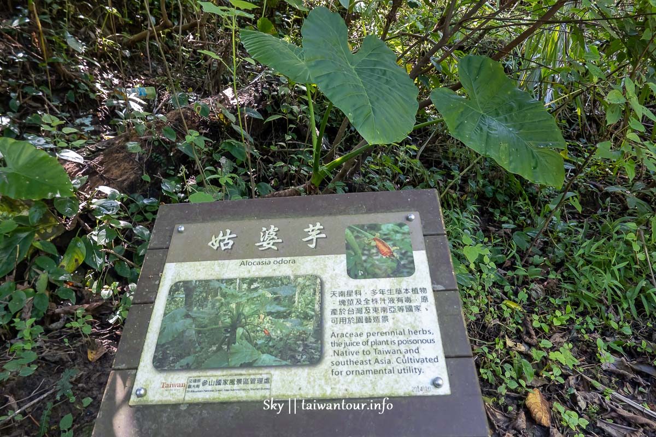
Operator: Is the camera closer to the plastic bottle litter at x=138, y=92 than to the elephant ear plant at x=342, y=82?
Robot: no
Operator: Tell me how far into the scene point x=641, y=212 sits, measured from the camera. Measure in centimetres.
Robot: around 178.4 cm
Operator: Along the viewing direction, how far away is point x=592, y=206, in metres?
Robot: around 2.080 m
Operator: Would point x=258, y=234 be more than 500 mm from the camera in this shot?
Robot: yes
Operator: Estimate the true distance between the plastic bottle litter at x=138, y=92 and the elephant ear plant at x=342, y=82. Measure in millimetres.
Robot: around 1217 mm
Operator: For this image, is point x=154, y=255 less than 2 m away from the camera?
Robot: yes
